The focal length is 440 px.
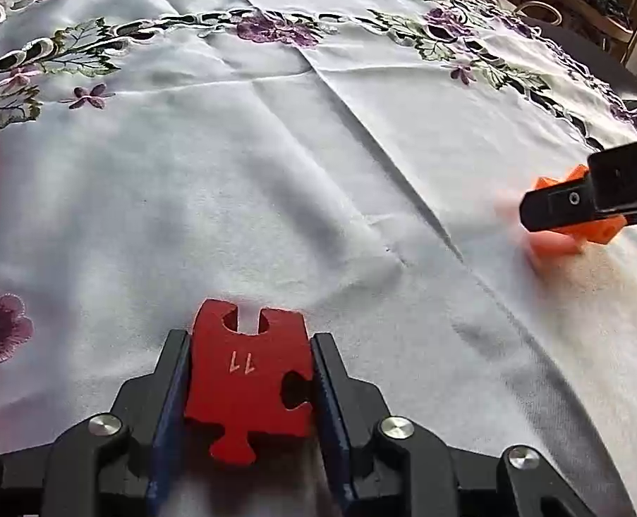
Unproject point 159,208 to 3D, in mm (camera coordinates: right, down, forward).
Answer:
(-58, -18, 152)

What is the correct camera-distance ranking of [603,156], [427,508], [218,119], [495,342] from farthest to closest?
[218,119] → [495,342] → [603,156] → [427,508]

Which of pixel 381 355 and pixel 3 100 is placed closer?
pixel 381 355

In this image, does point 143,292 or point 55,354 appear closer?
point 55,354

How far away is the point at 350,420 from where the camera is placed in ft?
0.28

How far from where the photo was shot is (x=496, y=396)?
0.443 feet

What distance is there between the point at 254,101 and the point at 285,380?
0.15 m

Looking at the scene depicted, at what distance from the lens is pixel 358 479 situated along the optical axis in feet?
0.24

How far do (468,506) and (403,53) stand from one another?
305mm

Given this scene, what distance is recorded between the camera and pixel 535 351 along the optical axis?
5.92 inches

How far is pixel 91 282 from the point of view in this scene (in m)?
0.12

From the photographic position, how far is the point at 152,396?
0.278ft

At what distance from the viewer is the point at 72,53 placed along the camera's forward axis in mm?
209

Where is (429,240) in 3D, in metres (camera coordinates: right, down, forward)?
(0.046, -0.007, 0.176)

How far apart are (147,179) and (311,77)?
129mm

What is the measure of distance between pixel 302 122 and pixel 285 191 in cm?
5.3

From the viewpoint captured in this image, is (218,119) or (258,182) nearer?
(258,182)

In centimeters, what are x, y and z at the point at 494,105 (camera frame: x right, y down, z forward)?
(13.2, -10.7, 28.4)

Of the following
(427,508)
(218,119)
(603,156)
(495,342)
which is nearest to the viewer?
(427,508)

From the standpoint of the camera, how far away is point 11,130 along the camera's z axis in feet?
0.51

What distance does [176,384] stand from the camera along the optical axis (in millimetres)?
91

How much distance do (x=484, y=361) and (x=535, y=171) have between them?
0.489 feet

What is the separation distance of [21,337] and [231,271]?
7.2 centimetres
